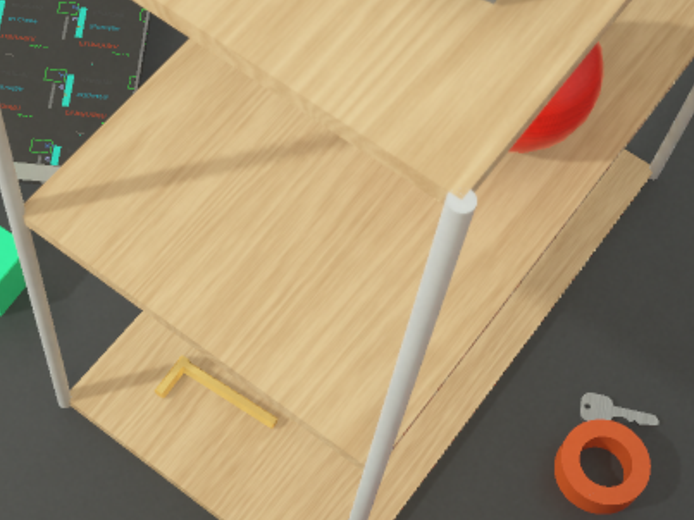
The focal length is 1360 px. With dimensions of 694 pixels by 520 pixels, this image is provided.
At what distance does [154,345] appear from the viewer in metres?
0.85

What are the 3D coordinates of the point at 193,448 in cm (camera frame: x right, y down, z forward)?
(-9.3, 11.4, 81.9)

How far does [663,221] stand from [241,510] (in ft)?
1.15

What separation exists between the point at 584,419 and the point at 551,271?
10.2 centimetres

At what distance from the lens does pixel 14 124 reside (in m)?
0.89

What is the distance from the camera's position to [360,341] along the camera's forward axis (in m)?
0.61

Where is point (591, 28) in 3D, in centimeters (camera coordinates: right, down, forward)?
(7.3, -6.9, 40.8)

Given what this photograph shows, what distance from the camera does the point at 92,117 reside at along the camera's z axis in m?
0.90

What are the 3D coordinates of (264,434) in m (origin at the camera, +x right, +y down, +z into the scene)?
(-0.050, 0.107, 0.827)

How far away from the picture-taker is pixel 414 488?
2.690 ft

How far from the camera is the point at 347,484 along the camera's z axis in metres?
0.82

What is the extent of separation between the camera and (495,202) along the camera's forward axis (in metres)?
0.65

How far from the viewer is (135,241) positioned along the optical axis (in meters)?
0.62

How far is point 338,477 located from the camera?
0.82 m
